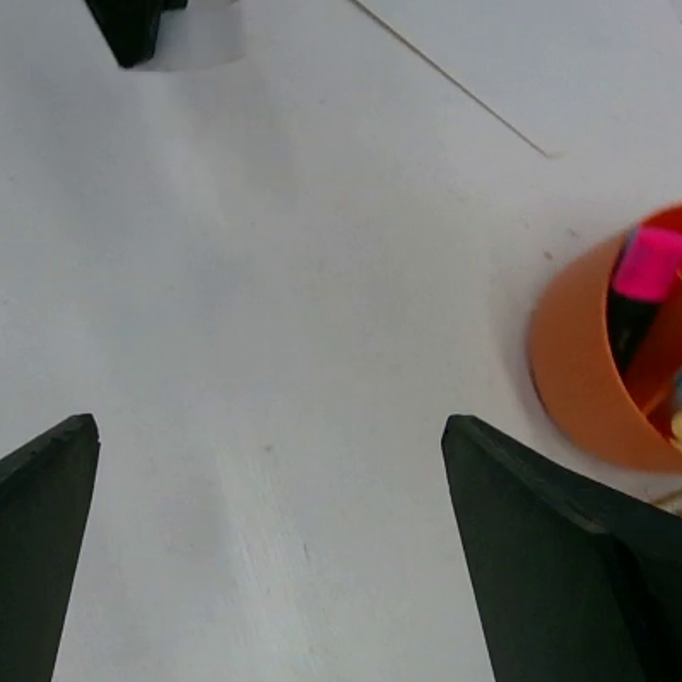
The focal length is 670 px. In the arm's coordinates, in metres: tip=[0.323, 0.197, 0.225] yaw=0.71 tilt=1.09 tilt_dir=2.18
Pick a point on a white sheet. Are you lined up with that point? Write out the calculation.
White sheet: at (476, 17)
Spot straight below the gripper: (197, 471)
Error right in the picture: about 0.197 m
Error up in the picture: about 0.321 m
Picture right, in the arm's axes = (cos(yaw), sin(yaw)) = (cos(0.71), sin(0.71)) = (0.758, 0.652)
Picture up, in the arm's axes = (-sin(yaw), cos(yaw)) = (-0.652, 0.758)
Move = error right * picture right + error up * picture up = 0.197 * (0.758, 0.652) + 0.321 * (-0.652, 0.758) = (-0.060, 0.372) m
New position = tip + move = (0.323, 0.197) + (-0.060, 0.372) = (0.263, 0.569) m
Length of the move = sqrt((-0.060)^2 + 0.372^2) = 0.377 m
Lined up (within 0.02 m)? 0.377 >= 0.02, so no
